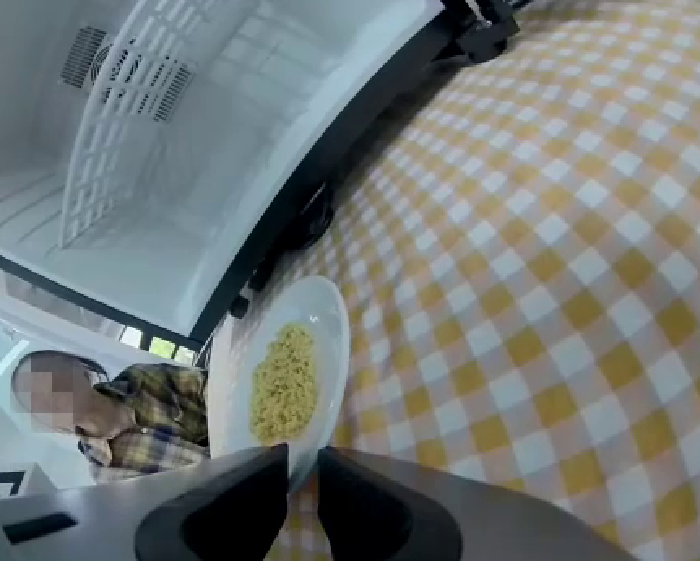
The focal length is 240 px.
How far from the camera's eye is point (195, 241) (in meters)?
0.341

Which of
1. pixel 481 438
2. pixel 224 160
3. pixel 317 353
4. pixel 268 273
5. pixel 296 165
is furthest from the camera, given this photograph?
pixel 224 160

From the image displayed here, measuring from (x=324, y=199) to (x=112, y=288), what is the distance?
23.2cm

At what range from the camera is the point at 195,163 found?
311mm

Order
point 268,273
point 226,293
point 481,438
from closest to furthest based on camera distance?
point 481,438 → point 226,293 → point 268,273

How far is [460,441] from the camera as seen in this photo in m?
0.068

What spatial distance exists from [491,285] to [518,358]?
0.029 metres

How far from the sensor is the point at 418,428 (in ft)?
0.264

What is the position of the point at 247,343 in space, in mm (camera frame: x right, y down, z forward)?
(-111, 67, 245)

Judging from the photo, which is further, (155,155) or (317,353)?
(155,155)

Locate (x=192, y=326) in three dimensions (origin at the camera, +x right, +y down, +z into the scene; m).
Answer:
(-0.166, 0.044, 0.223)

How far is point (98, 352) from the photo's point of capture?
101.2 centimetres

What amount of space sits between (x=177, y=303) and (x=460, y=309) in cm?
28.0

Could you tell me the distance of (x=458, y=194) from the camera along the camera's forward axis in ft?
0.395

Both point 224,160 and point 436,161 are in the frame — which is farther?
point 224,160

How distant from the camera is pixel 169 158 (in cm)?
29.2

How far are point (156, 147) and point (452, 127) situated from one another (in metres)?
0.371

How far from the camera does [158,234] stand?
29.0cm

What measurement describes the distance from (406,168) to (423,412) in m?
0.147

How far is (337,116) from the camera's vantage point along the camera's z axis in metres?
0.162

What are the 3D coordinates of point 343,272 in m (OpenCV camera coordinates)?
(-0.004, -0.006, 0.165)

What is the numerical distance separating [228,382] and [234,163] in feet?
1.015

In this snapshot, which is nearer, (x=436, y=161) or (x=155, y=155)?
(x=436, y=161)
